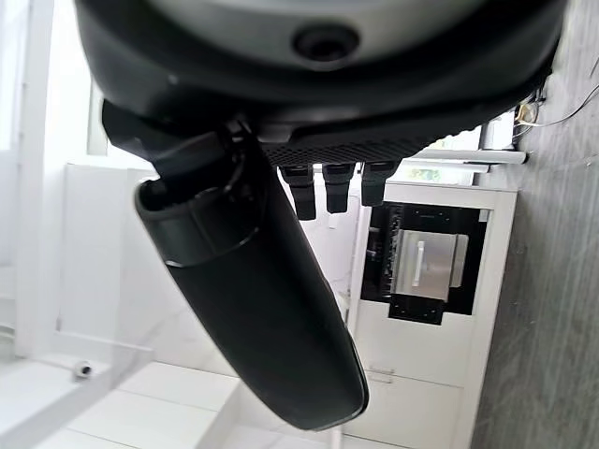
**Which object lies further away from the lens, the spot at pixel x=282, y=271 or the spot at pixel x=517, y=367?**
the spot at pixel x=517, y=367

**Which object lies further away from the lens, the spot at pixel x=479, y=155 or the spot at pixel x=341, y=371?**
the spot at pixel x=479, y=155

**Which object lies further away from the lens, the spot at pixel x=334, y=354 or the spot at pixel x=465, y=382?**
the spot at pixel x=465, y=382

